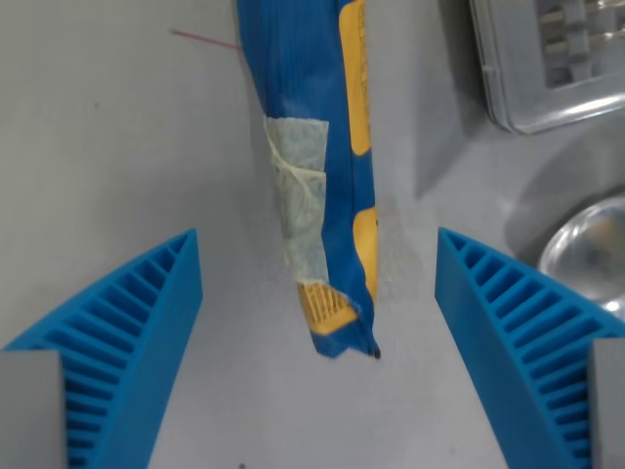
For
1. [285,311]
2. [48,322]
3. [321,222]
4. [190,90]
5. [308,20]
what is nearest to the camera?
[48,322]

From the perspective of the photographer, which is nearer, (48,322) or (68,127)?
(48,322)

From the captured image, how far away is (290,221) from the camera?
194mm

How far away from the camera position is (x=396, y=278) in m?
0.246

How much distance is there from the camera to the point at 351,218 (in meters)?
0.197

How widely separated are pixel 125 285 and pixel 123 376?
2.5cm

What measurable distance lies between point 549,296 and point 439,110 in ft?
0.392

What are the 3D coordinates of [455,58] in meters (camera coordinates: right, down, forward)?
(0.050, -0.065, 0.212)

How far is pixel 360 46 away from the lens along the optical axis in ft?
0.592

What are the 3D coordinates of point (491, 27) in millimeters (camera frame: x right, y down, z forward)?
(56, -68, 191)

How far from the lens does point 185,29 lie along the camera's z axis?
0.687 ft

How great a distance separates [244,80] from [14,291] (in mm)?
131

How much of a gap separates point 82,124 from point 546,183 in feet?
0.582

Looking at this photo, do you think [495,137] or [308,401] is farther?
[308,401]

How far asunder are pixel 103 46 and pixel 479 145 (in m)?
0.142

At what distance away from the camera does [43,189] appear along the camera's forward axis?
0.231m

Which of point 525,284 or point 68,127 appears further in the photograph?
point 68,127

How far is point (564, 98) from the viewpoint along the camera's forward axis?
19.8 centimetres

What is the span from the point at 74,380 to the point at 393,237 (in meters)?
0.161

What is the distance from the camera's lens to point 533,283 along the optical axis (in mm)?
119

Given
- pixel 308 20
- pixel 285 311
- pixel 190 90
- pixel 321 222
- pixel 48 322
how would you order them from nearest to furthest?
1. pixel 48 322
2. pixel 308 20
3. pixel 321 222
4. pixel 190 90
5. pixel 285 311

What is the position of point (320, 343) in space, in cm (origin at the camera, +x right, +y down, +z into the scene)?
(0.2, 3.7, 21.3)

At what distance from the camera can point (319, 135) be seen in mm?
181
